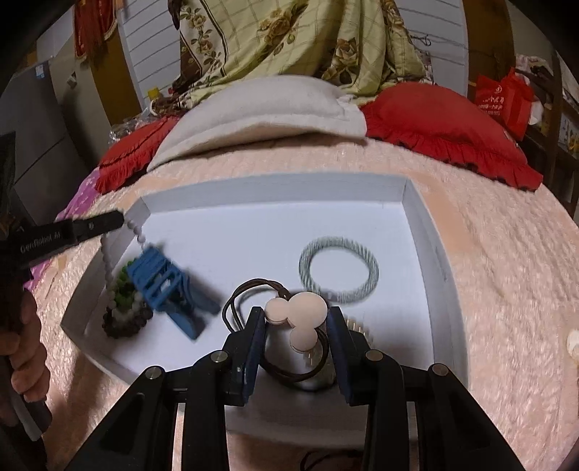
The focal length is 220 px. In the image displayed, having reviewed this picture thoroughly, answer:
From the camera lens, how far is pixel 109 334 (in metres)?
0.150

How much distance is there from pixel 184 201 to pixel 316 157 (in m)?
0.189

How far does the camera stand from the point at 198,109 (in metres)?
0.352

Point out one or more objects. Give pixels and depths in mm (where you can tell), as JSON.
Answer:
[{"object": "white tray", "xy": [423, 216], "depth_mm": 157}, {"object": "clear spiral hair tie", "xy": [356, 326]}, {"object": "pink quilted bed", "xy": [507, 290]}, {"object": "dark cord", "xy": [326, 458]}, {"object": "grey braided hair tie", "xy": [340, 269]}]

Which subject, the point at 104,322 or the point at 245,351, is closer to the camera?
the point at 245,351

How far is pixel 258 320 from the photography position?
109 millimetres

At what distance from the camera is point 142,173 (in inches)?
16.05

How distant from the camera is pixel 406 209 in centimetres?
19.4

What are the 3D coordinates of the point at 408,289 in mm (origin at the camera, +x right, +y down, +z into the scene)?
(85, 23, 146)

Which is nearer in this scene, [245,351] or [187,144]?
[245,351]

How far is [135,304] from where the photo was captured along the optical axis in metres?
0.161

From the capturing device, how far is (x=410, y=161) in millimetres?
263

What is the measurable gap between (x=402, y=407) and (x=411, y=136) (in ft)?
1.233

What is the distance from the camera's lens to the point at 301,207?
22.1cm

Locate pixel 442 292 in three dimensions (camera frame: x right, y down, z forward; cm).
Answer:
(9.8, 2.3, 12.0)

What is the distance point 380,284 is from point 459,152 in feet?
0.925

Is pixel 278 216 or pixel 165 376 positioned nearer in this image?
pixel 165 376

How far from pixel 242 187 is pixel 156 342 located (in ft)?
0.569
